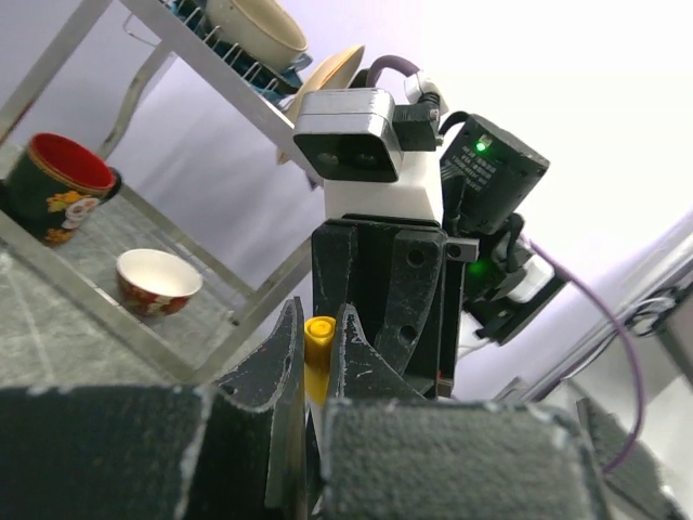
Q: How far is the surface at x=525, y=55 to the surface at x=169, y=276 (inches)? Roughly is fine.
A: About 30 inches, straight-line.
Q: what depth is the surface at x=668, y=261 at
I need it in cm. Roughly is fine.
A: It's 80 centimeters away.
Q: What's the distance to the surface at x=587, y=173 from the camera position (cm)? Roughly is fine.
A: Close to 82 centimeters.
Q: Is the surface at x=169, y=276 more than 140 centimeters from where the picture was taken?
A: No.
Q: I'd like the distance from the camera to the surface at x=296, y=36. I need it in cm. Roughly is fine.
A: Close to 61 centimeters.
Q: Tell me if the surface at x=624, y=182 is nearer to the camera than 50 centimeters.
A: No.
